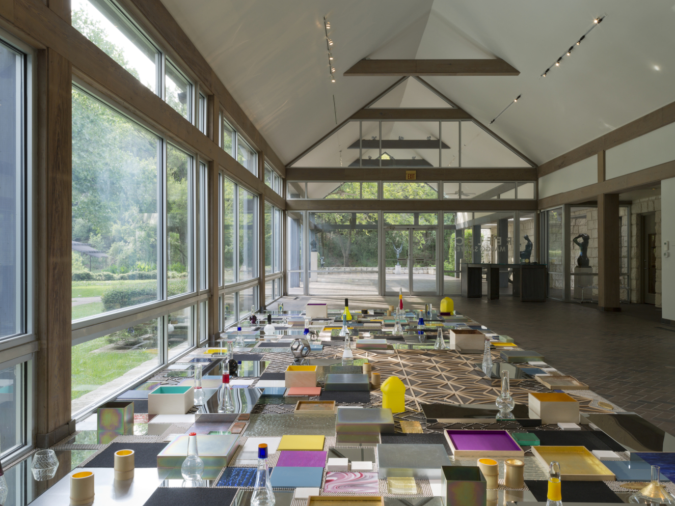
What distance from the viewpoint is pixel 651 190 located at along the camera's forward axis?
10433 mm

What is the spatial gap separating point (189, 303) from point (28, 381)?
2.71 meters

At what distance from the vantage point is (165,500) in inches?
74.9

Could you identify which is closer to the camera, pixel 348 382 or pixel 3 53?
pixel 3 53

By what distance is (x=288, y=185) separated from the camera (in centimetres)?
1304

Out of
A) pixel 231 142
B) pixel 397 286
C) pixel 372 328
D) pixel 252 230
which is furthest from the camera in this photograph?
pixel 397 286

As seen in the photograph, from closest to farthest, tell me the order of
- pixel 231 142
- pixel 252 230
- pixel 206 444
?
pixel 206 444 < pixel 231 142 < pixel 252 230

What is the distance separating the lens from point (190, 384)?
357 centimetres

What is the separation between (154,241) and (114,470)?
282 cm

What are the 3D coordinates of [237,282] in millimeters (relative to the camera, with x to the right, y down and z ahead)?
(-1653, 491, 7817)

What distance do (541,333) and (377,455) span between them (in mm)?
5613

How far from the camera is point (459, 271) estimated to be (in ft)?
42.8

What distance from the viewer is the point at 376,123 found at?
1290 cm

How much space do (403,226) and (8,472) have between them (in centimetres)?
1153

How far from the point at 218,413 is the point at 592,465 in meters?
1.99

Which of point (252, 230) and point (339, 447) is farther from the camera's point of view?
point (252, 230)

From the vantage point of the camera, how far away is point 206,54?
219 inches

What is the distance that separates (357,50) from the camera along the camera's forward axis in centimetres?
892

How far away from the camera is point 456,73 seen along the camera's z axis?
9756 mm

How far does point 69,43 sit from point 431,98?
11.0 meters

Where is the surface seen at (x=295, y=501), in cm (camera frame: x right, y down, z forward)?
(-17, 100, 191)

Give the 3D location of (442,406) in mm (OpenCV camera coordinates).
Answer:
(669, 979, 3026)

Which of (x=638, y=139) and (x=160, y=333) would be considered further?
(x=638, y=139)
